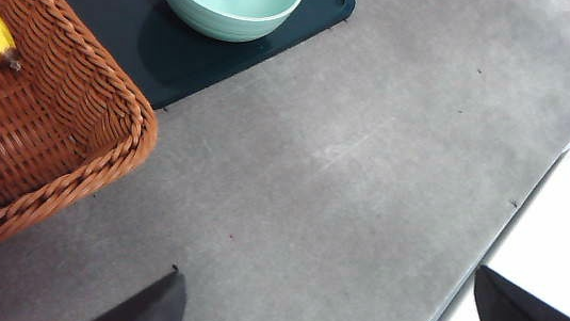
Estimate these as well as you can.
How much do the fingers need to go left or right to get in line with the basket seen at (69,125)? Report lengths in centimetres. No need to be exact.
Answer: From here, 17 cm to the left.
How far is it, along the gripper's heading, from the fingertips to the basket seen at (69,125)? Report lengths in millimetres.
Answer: Close to 205 mm.
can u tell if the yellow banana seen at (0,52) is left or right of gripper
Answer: Left.
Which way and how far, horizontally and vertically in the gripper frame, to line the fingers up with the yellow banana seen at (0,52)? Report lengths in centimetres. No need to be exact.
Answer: You'd move 20 cm to the left and 3 cm up.
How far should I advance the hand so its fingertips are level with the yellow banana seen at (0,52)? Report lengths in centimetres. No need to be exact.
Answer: Around 19 cm to go.
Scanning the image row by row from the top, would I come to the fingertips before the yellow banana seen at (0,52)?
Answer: No.
